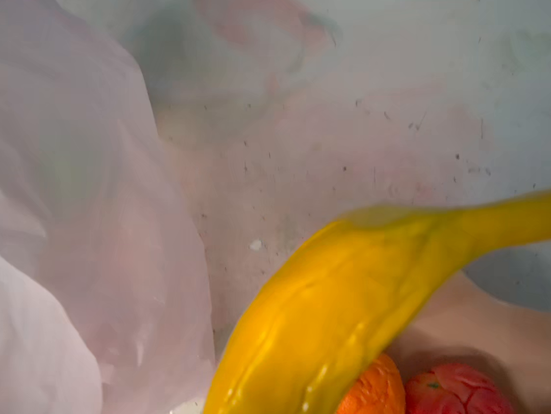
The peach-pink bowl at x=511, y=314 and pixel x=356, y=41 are 26.9 centimeters apart.
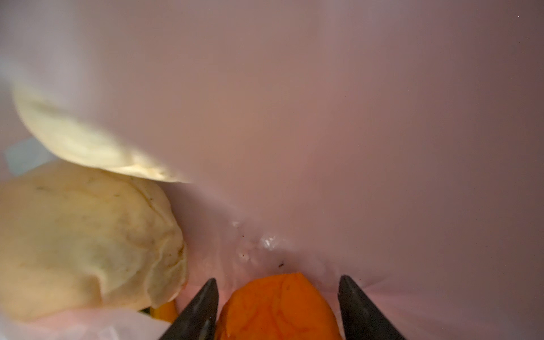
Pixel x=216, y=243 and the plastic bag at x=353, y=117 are 10.7 centimeters apart.
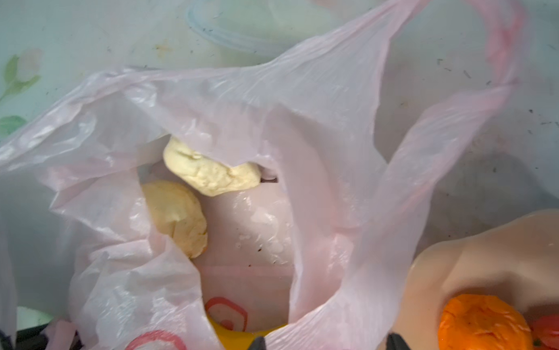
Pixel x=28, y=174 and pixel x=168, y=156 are 8.8 centimeters apart.
